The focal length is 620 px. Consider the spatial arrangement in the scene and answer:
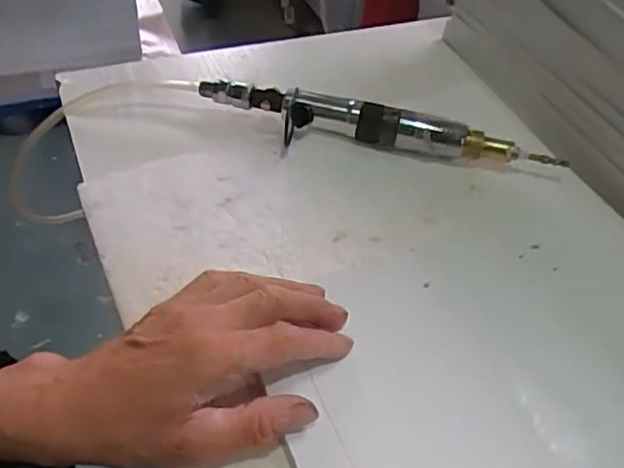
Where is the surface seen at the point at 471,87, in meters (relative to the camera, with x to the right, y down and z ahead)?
(0.152, -0.140, 0.588)

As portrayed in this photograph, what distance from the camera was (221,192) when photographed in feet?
1.62

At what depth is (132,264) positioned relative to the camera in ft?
1.43

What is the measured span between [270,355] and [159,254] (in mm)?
146

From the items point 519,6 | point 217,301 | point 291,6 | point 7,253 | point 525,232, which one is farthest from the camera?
point 291,6

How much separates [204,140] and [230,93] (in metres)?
0.05

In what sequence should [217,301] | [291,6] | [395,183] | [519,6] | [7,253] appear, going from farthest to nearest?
1. [291,6]
2. [7,253]
3. [519,6]
4. [395,183]
5. [217,301]

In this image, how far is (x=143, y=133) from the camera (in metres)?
0.57

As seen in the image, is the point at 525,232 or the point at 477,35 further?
the point at 477,35

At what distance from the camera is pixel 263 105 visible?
559 millimetres

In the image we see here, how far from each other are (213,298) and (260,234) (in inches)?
4.37

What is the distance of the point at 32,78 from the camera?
176.7 centimetres

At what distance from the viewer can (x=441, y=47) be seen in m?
0.71

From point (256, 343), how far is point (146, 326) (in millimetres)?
65

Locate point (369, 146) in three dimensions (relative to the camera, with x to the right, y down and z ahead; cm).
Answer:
(5.0, -7.7, 54.3)

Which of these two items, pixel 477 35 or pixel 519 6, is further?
pixel 477 35

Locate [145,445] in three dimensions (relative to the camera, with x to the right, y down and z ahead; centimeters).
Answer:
(-8.4, 10.7, 31.2)

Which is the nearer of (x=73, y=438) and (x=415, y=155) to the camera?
(x=73, y=438)

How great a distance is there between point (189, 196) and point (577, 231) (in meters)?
0.30

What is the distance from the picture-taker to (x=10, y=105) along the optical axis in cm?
178.6

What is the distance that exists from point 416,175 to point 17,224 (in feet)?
4.60

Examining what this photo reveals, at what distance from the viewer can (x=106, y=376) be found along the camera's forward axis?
320 millimetres

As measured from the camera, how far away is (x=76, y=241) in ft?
5.05
